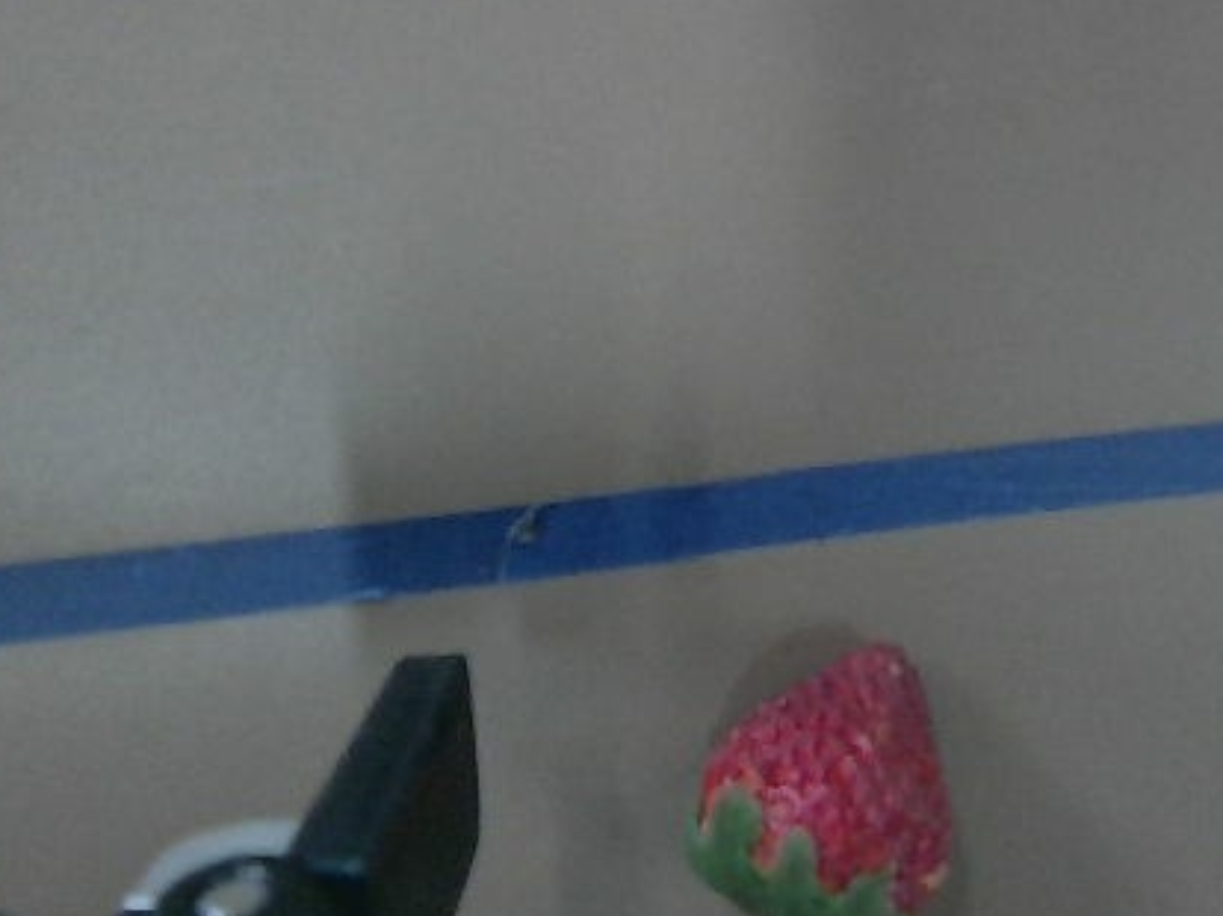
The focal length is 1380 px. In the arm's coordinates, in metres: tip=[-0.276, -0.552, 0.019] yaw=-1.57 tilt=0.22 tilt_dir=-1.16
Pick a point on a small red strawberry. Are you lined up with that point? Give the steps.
Small red strawberry: at (825, 793)
Where the gripper would land: (848, 641)
Error right in the picture ~ -0.007 m
Error up in the picture ~ -0.012 m
Picture right, in the arm's axes = (cos(yaw), sin(yaw)) = (cos(-1.57), sin(-1.57)) = (0.001, -1.000)
Picture up, in the arm's axes = (-sin(yaw), cos(yaw)) = (1.000, 0.001)
Move = error right * picture right + error up * picture up = -0.007 * (0.001, -1.000) + (-0.012) * (1.000, 0.001) = (-0.012, 0.007) m
Target = tip + move = (-0.276, -0.552) + (-0.012, 0.007) = (-0.288, -0.545) m
Length of the move = sqrt((-0.012)**2 + 0.007**2) = 0.014 m
Lined up (within 0.02 m)? 0.014 < 0.02, so yes
